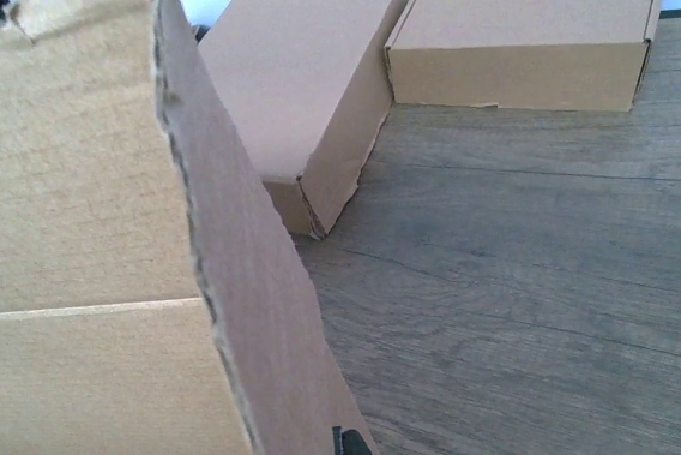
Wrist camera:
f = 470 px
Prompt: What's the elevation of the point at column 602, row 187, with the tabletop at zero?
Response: Around 0.0 inches

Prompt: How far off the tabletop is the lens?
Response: Around 10.8 inches

